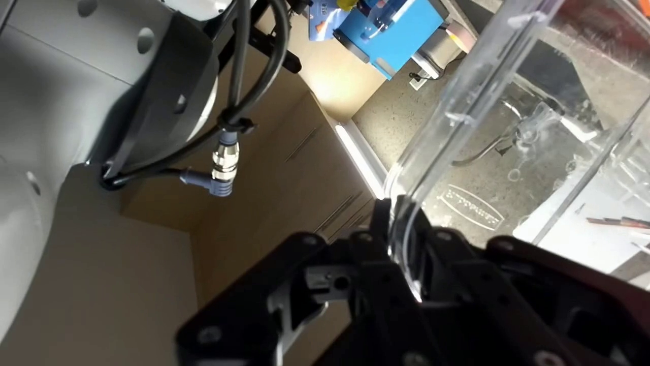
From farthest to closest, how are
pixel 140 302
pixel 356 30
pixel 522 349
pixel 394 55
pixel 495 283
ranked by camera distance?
pixel 140 302
pixel 394 55
pixel 356 30
pixel 495 283
pixel 522 349

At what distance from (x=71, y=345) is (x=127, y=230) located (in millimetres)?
589

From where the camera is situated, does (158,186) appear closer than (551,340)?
No

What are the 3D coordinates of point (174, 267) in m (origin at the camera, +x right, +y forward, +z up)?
(-0.752, 1.839, -0.413)

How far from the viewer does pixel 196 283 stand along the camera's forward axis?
6.104 ft

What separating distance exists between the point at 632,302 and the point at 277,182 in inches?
63.45

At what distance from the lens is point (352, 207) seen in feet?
4.300

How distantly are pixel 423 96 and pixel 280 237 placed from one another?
0.860m

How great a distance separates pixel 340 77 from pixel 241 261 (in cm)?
95.2

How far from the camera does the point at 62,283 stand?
4.715 feet

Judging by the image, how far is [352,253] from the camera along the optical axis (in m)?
0.120

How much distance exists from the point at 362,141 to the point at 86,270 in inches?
51.28

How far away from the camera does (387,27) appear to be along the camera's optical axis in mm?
1142

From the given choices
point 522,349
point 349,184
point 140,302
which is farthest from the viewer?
point 140,302

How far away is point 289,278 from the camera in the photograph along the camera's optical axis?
10.5 centimetres

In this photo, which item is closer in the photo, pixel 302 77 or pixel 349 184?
pixel 349 184

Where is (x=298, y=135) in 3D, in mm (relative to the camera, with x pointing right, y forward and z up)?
(-128, 1677, 216)

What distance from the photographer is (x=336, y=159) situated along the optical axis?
56.94 inches

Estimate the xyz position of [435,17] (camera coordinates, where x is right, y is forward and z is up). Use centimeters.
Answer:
(35.0, 120.9, 54.1)

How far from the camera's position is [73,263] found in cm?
151.7

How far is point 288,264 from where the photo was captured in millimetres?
109

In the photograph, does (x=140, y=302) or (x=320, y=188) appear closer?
(x=320, y=188)

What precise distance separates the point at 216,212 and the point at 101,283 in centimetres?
61.9
